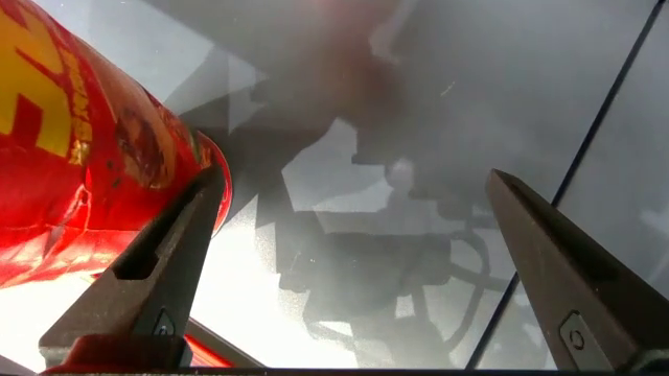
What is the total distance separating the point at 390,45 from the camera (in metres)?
0.21

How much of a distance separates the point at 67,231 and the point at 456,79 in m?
0.20

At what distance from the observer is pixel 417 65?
0.21 meters

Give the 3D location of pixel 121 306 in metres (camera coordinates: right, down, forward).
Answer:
(-0.042, 0.023, 0.068)

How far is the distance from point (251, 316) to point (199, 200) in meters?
0.10

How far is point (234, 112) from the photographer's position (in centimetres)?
19.9

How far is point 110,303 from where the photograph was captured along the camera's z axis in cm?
6.8

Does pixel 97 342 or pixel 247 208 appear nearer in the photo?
pixel 97 342

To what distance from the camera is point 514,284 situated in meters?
0.19

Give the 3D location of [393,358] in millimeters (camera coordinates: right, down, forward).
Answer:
(30, 88, 177)

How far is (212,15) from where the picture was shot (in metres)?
0.21

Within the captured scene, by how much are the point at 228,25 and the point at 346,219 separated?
13.7cm

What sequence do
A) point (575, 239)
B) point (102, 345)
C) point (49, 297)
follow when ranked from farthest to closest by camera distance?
point (49, 297) → point (575, 239) → point (102, 345)

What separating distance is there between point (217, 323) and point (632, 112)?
268 mm

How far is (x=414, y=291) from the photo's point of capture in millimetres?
184

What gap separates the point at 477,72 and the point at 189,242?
0.625ft

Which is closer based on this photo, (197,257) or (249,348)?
(197,257)

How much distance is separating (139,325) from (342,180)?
5.41 inches

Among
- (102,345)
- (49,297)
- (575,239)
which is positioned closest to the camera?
(102,345)

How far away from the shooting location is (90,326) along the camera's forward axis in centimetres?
6.4

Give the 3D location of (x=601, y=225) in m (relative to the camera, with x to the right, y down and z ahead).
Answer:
(0.151, 0.021, 0.195)

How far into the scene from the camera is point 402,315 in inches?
7.15
